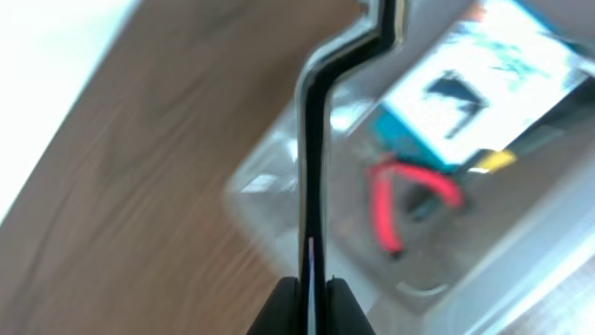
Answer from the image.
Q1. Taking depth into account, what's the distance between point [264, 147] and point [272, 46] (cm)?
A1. Estimated: 10 centimeters.

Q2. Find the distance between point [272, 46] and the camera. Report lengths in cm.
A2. It's roughly 38 centimeters from the lens.

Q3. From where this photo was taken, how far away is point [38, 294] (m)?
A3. Its depth is about 0.47 meters.

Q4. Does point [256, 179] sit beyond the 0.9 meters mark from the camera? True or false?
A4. false

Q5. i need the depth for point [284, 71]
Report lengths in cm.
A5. It's 37 centimeters away.

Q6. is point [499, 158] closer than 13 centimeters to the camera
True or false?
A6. false

